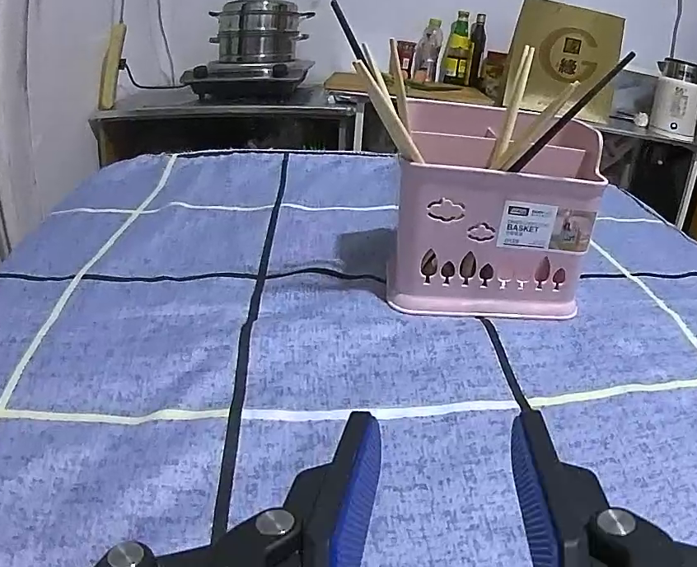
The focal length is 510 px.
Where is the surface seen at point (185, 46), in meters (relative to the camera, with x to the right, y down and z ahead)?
(-0.611, -0.826, 1.601)

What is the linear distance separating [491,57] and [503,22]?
144mm

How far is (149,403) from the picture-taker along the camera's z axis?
270 millimetres

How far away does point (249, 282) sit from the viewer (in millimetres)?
391

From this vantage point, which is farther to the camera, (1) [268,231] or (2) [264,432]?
(1) [268,231]

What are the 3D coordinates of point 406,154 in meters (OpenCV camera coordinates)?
(0.036, -0.084, 0.321)

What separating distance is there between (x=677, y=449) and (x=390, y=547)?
0.574 ft

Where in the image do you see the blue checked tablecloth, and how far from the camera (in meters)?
(127,345), 0.314 meters

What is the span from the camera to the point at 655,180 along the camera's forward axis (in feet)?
5.06

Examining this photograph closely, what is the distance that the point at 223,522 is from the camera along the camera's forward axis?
0.672 feet

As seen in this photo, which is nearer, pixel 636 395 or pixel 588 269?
pixel 636 395

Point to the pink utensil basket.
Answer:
[498, 238]

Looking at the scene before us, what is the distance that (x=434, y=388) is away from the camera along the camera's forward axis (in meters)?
0.29

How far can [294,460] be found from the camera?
0.24 meters

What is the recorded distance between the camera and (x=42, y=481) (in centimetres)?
21.3

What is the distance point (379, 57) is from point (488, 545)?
165.5cm

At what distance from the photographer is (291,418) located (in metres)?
0.27

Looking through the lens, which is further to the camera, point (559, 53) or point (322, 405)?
point (559, 53)

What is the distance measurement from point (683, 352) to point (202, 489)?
33.8 centimetres
